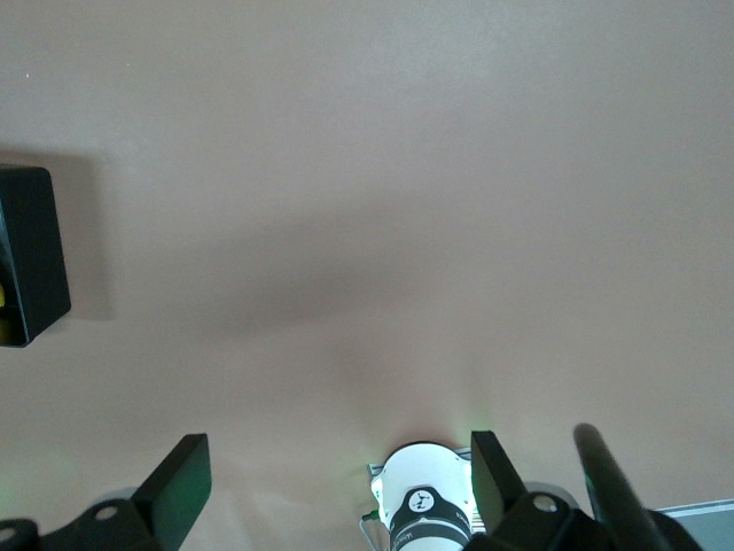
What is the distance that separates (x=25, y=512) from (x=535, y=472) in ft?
3.124

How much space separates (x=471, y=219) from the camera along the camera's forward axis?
0.615 m

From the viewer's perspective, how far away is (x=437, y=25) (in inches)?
21.15

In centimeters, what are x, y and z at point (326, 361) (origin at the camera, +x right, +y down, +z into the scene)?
(-6.9, 13.2, 70.2)

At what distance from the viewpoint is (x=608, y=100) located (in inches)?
21.90

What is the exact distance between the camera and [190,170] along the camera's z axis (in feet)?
2.006

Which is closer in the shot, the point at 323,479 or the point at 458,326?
the point at 458,326

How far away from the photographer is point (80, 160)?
2.013ft

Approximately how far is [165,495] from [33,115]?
2.244 feet

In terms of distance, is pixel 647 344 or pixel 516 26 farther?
pixel 647 344

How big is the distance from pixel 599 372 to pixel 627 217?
0.799ft

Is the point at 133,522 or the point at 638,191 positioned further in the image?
the point at 638,191

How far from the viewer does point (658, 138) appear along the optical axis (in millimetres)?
568

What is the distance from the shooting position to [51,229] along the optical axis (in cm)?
63.2

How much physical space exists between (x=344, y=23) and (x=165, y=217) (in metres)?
0.359

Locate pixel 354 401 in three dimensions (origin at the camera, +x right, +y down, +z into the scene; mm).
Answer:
(-24, 202, 724)

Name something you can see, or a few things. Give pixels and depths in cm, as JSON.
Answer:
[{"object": "box", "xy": [29, 251], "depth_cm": 58.9}]

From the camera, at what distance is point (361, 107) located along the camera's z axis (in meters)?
0.574
